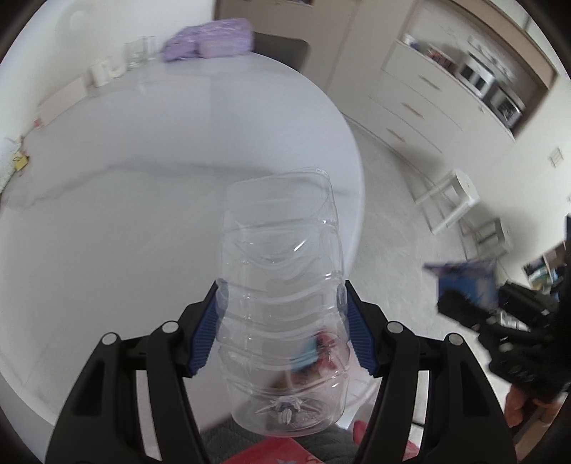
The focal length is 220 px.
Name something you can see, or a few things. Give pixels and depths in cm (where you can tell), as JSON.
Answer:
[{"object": "round white table", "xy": [143, 178], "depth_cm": 31.1}, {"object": "purple bag", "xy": [211, 43]}, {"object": "bottle", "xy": [282, 303]}, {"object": "white stool", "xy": [466, 186], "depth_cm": 114.0}]

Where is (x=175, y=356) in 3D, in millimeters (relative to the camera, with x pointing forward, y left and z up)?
(63, 37, -43)

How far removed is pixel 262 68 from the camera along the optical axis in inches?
22.38

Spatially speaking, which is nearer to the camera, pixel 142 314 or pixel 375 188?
pixel 142 314

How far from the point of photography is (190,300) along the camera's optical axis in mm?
249

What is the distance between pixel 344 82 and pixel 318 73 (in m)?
0.271

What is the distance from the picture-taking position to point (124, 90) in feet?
1.429

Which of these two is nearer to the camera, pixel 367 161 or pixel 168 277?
pixel 168 277

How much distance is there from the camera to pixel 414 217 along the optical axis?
145.2 centimetres

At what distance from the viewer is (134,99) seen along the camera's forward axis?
41.5 cm

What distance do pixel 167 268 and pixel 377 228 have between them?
1315 millimetres

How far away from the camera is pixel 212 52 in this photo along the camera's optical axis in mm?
541

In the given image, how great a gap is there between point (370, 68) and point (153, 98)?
5.665ft

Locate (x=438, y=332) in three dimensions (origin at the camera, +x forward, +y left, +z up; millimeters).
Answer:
(1081, -1031, -650)

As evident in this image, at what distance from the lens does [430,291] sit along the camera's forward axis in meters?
1.205

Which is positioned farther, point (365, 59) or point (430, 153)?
point (430, 153)

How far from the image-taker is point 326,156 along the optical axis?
0.406 metres

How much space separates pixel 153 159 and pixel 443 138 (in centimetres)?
196.8
